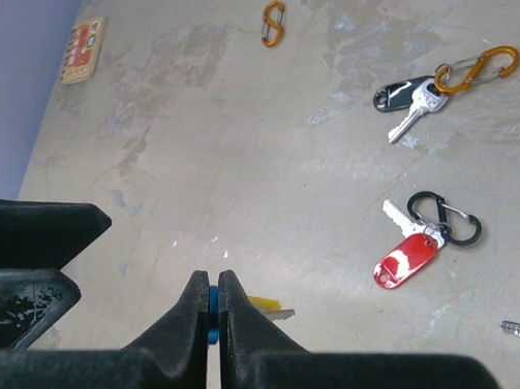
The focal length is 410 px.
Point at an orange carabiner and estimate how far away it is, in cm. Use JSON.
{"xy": [478, 61], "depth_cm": 28.0}
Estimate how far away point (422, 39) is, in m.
0.314
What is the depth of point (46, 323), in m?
0.138
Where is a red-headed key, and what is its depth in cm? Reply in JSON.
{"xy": [419, 249], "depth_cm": 28.1}
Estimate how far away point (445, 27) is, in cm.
30.5
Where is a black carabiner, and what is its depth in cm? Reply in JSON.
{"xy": [441, 205], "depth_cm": 27.5}
